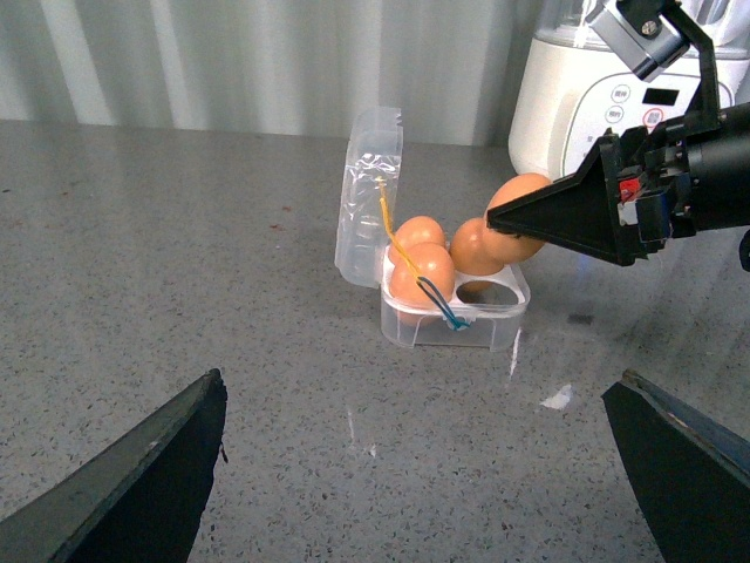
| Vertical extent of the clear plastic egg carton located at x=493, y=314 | 35 millimeters |
